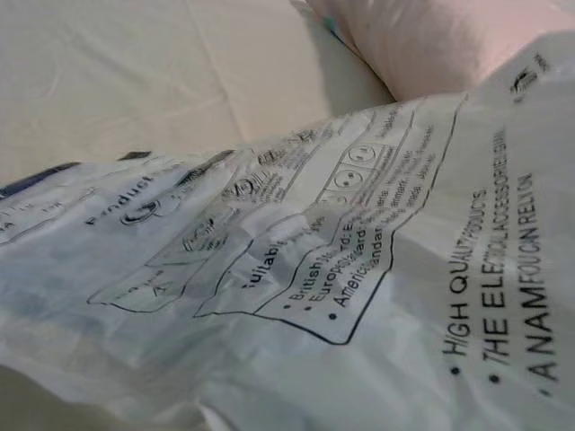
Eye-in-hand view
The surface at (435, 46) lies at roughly 36 cm from the camera.
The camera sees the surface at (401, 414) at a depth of 6 cm.
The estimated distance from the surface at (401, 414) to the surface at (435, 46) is 38 cm.
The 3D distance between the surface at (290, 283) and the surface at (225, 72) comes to 38 cm.
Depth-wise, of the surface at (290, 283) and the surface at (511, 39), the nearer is the surface at (290, 283).
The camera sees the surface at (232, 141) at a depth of 35 cm.
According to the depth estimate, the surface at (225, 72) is 42 cm from the camera.
